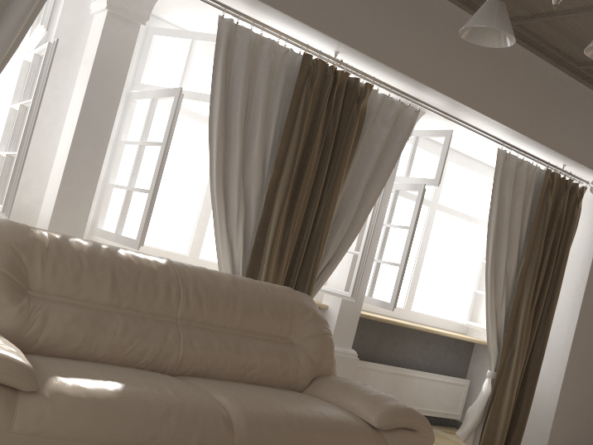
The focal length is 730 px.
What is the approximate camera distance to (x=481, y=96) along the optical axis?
4916 millimetres

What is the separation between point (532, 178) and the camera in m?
5.61

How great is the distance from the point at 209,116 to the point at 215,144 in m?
0.15

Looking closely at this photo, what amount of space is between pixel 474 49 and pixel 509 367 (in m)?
2.35

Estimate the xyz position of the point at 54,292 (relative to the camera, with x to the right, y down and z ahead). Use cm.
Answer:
(-92, 27, 276)

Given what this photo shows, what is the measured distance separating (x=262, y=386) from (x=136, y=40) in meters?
2.04

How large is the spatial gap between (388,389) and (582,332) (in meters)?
1.60

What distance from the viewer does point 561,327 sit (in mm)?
5924

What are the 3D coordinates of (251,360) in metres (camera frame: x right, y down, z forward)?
(-0.20, 0.61, 3.21)

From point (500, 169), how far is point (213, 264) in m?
2.17

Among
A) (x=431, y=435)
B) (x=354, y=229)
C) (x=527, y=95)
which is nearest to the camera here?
(x=431, y=435)

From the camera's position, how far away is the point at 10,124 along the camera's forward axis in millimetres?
4085

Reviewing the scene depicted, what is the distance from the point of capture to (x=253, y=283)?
3.48 m

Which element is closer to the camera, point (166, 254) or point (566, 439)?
point (166, 254)

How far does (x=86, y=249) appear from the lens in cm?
294

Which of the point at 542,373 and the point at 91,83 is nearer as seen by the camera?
the point at 91,83

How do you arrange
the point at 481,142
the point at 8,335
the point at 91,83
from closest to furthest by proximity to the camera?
the point at 8,335, the point at 91,83, the point at 481,142

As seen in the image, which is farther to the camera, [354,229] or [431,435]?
[354,229]

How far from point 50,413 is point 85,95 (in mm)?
2161

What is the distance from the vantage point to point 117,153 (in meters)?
4.47

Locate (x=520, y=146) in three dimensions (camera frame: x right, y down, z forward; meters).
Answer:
(1.67, -0.57, 5.56)

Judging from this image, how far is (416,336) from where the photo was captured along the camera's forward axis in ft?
20.0

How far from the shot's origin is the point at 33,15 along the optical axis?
3356 mm
